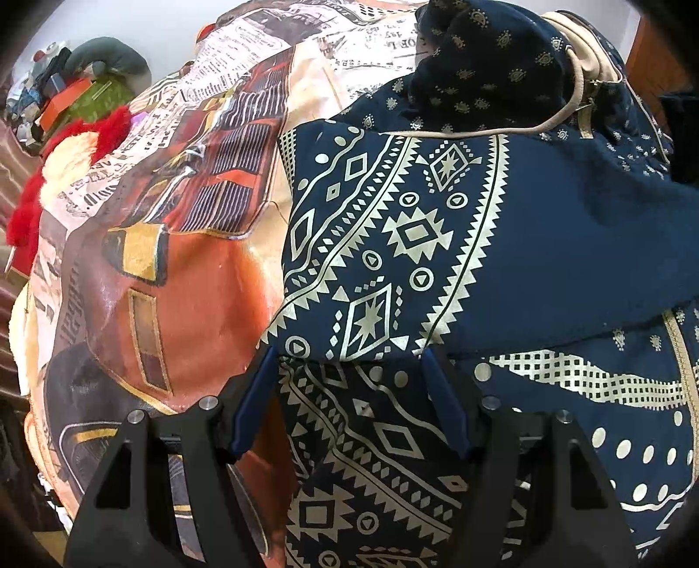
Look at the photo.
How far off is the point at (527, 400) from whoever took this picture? about 0.079 metres
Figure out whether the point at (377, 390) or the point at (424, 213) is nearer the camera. the point at (377, 390)
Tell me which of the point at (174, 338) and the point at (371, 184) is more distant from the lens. the point at (371, 184)
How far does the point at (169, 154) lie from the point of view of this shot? about 0.154 metres
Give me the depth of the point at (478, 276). about 0.114 metres
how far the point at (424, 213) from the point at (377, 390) about 0.092 metres
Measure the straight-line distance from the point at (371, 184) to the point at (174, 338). about 0.136 metres
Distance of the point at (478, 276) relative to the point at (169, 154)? about 0.223 metres
